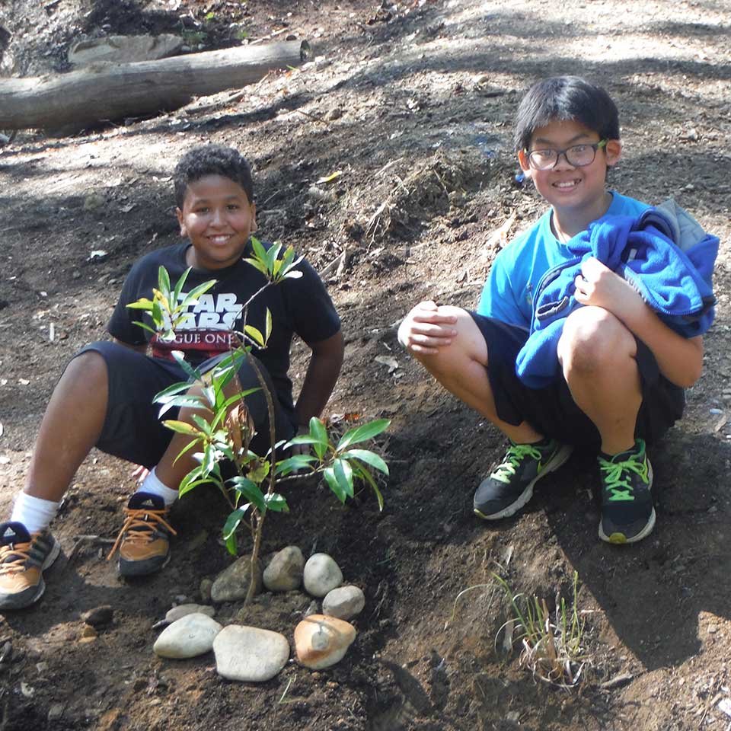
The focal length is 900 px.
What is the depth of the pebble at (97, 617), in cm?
277.0
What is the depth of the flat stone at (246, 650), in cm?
252.5
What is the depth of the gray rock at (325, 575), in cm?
278.5
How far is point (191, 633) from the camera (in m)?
2.590
